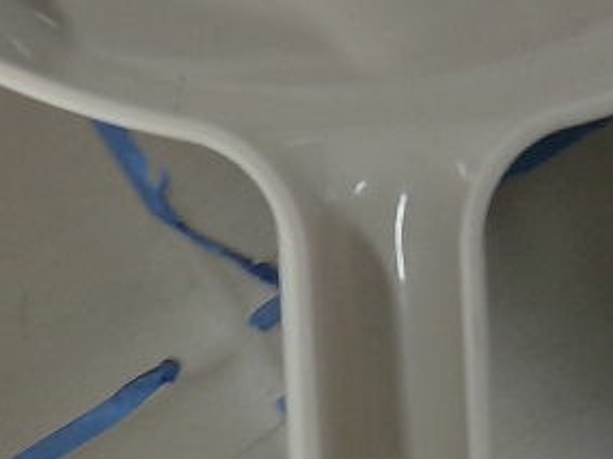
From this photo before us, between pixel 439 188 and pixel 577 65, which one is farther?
pixel 577 65

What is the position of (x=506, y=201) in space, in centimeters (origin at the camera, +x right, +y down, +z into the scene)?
(7.3, -1.0, 36.7)

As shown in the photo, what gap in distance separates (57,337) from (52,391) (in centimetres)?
2.2

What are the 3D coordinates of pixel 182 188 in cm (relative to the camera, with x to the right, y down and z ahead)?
(-4.6, -1.5, 37.5)

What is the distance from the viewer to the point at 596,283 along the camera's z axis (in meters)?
0.369

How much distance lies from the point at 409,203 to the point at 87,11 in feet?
0.338

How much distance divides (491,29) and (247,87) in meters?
0.056

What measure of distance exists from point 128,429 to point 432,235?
268 millimetres

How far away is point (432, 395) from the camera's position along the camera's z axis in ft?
0.472

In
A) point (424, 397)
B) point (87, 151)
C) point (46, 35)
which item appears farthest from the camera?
point (87, 151)

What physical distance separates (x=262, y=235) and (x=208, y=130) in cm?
21.9

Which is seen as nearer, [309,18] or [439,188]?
[439,188]

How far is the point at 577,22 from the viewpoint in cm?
21.5

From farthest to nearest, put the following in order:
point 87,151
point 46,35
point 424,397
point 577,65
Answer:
point 87,151 → point 46,35 → point 577,65 → point 424,397

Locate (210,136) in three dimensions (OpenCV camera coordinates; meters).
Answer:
(-0.015, -0.014, 0.157)

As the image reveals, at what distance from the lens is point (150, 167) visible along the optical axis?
1.230 feet

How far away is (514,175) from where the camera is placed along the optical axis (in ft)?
1.199

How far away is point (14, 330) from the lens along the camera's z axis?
387 mm

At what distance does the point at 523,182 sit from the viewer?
0.366m

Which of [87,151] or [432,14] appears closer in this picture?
[432,14]

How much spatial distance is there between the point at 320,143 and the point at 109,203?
23.5 centimetres

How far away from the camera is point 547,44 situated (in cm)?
21.6

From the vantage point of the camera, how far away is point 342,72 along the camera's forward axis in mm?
222
